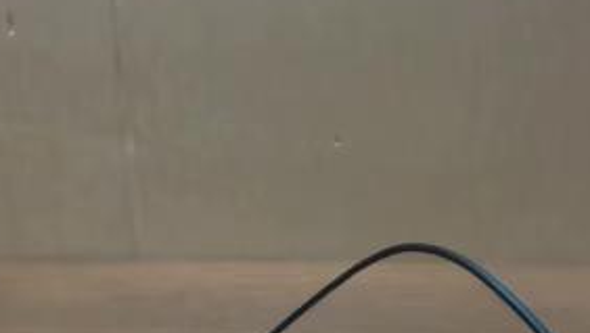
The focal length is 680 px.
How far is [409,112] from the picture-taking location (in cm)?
61.0

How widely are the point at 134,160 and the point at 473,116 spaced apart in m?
0.306

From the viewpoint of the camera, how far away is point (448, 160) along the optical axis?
2.040 feet

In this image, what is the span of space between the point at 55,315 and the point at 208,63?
254 millimetres

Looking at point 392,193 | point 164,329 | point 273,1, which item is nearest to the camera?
point 164,329

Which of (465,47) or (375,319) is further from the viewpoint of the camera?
(465,47)

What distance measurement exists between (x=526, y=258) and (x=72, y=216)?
1.418 feet

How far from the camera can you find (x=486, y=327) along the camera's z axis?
0.530m

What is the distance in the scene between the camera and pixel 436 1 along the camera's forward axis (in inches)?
22.92

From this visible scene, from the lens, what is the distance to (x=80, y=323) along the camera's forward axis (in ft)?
1.756

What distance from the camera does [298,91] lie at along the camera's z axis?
0.606 metres

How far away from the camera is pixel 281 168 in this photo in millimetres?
627

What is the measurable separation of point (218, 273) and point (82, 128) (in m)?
0.185

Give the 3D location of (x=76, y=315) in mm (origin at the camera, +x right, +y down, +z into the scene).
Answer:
(-184, 125, 550)

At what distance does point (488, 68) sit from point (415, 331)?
0.761 feet

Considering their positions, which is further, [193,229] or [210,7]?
[193,229]

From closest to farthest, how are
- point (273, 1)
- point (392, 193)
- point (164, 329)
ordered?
point (164, 329), point (273, 1), point (392, 193)

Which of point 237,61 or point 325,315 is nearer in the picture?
point 325,315

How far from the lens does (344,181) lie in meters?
0.629

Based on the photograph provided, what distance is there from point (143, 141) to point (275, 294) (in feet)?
0.610

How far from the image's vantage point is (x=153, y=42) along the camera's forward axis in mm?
597

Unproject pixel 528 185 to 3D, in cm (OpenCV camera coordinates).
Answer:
(20.6, 1.8, 62.7)

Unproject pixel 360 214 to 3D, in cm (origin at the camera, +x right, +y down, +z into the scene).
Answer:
(6.0, 4.5, 63.8)
